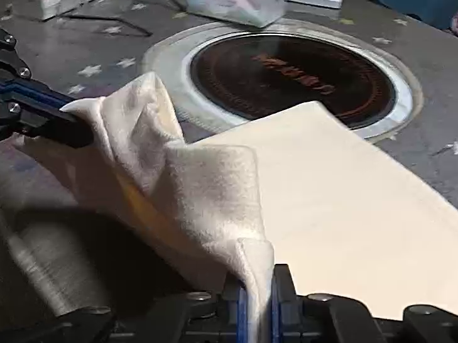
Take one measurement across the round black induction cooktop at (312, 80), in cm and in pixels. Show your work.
Actual span ≈ 24.1 cm
Endpoints: (190, 69), (394, 88)
Span in pixels = √((394 - 190)² + (88 - 69)²) = 205 px
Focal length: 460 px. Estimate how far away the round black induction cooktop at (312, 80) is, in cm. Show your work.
Depth = focal length × actual span / span in pixels = 460 × 24.1 / 205 = 54.1 cm
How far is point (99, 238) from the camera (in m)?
0.30
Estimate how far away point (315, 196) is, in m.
0.36
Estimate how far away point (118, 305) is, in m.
0.26
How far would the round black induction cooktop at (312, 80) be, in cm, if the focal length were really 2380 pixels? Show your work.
Depth = focal length × actual span / span in pixels = 2380 × 24.1 / 205 = 279.8 cm
